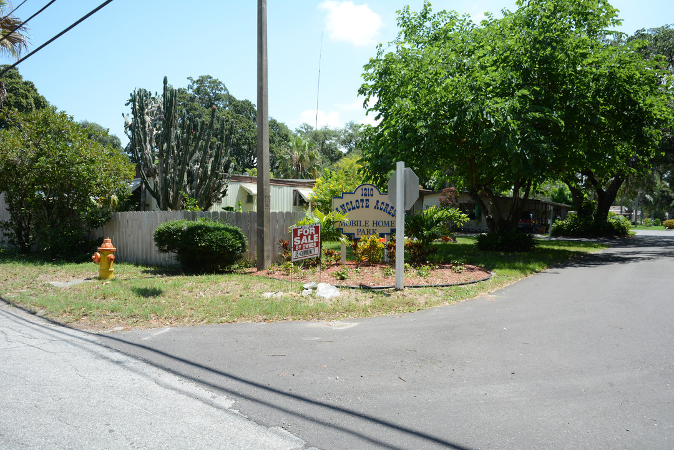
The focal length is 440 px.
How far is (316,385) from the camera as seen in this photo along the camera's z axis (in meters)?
4.48

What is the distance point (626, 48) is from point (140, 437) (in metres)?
18.3

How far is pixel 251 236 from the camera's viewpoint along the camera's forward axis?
12148 mm

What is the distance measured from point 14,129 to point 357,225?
1132 centimetres

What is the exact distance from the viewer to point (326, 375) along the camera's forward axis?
15.5 ft

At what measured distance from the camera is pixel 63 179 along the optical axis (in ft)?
44.1

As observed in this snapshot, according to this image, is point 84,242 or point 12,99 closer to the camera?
point 84,242

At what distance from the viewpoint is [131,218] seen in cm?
1357

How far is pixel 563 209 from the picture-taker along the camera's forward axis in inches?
1891

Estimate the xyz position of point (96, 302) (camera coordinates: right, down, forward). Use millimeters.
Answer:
(-4335, 1389, 8000)

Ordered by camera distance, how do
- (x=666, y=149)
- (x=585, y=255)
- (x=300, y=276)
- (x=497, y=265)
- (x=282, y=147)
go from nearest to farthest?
(x=300, y=276)
(x=497, y=265)
(x=585, y=255)
(x=666, y=149)
(x=282, y=147)

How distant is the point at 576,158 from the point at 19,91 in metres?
33.6

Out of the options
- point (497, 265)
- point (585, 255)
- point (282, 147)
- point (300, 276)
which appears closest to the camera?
point (300, 276)

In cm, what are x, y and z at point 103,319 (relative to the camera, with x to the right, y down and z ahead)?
(-370, 150, 705)

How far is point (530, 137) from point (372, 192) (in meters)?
5.49

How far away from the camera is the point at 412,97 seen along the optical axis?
14.5 meters

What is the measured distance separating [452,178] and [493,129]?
8123mm

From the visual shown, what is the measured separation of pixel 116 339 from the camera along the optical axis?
6.10 metres

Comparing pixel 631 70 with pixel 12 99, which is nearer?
pixel 631 70

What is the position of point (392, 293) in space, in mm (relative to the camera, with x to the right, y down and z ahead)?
(1085, 1342, 8719)

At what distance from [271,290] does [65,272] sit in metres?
6.29

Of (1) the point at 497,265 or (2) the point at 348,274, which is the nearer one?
(2) the point at 348,274

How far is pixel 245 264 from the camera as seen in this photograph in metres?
12.0
